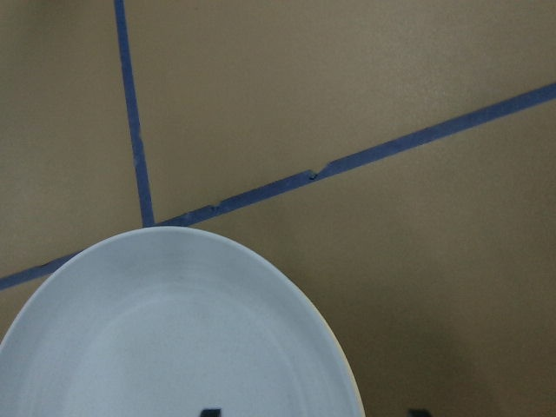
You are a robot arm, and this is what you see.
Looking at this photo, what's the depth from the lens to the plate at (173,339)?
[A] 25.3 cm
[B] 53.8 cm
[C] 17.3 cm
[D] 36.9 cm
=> [A] 25.3 cm
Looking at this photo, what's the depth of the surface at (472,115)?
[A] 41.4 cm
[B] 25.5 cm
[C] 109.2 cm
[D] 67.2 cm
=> [B] 25.5 cm
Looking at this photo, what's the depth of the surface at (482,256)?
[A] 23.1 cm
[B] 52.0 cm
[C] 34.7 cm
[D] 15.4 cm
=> [A] 23.1 cm
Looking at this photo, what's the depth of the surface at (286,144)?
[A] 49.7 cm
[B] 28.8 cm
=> [B] 28.8 cm
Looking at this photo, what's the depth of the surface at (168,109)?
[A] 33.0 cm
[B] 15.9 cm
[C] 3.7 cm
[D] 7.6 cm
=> [A] 33.0 cm
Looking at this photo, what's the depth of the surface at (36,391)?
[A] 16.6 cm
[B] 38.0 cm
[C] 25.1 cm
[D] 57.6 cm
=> [C] 25.1 cm
